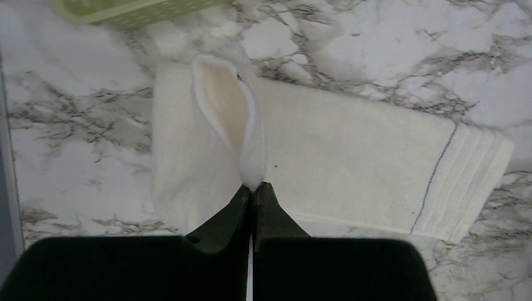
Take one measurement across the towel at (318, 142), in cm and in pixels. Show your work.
Real size ≈ 42.3 cm
Endpoints: (152, 137), (512, 149)
Size in the image = √((512 − 152)² + (149 − 137)²) = 360 px
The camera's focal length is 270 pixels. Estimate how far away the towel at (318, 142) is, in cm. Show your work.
Distance = focal length × real size / size in the image = 270 × 42.3 / 360 = 31.7 cm
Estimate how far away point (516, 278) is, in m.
0.381
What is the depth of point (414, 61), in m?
0.293
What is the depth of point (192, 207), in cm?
31.1
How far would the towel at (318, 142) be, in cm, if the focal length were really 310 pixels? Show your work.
Distance = focal length × real size / size in the image = 310 × 42.3 / 360 = 36.4 cm
